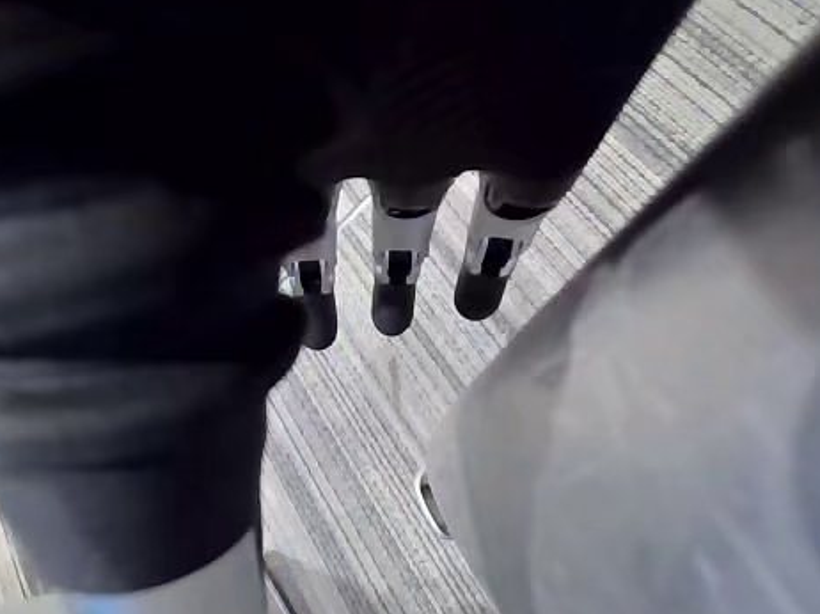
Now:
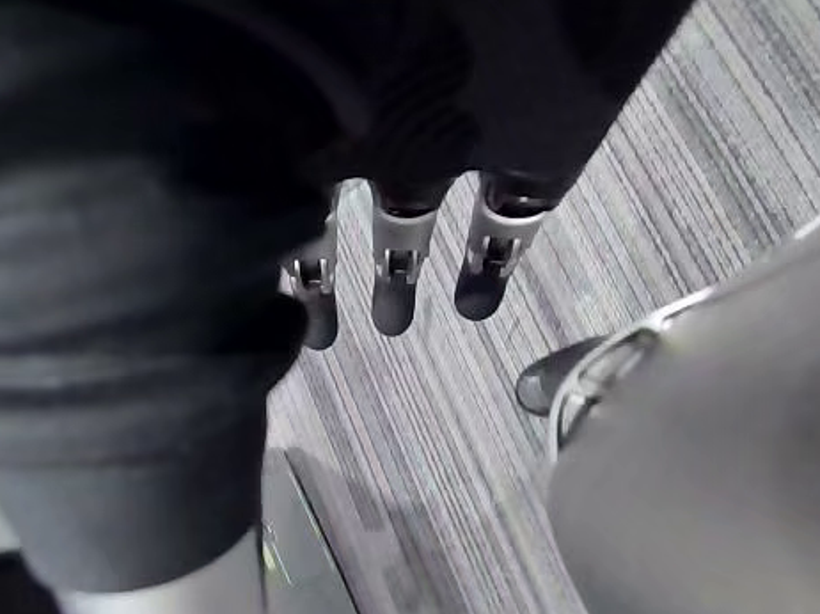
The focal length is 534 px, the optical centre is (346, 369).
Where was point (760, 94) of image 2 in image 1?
[697, 88]
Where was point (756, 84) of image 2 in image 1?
[690, 79]
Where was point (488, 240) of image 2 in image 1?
on the gripper
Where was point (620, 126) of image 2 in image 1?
hidden
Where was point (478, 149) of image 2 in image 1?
on the gripper
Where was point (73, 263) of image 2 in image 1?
on the gripper
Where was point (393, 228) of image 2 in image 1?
on the gripper
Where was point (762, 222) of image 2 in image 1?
hidden
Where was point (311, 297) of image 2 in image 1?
on the gripper
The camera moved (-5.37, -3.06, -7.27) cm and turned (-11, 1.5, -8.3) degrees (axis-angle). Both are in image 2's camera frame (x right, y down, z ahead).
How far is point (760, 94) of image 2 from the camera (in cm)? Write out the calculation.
In image 1: (697, 88)
Lens distortion: small
With the camera's turn undone = (697, 88) rotated by (11, -1.5, 8.3) degrees = (766, 10)
Parallax in y = 10 - 94 = -84 px
Pixels from centre = 10 - 369 = -359 px
Depth = (focal length × move down - pixels from centre × move ahead) / parallax = (534 × (-3.06) - (-359) × (-7.27)) / (-84) = (-1634.04 - 2609.93) / (-84) = -4243.97 / (-84) = 50.5 cm
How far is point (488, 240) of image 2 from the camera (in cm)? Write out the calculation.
In image 1: it moves with the camera, so can't triangulate
Estimated depth ≈ 16.1 cm
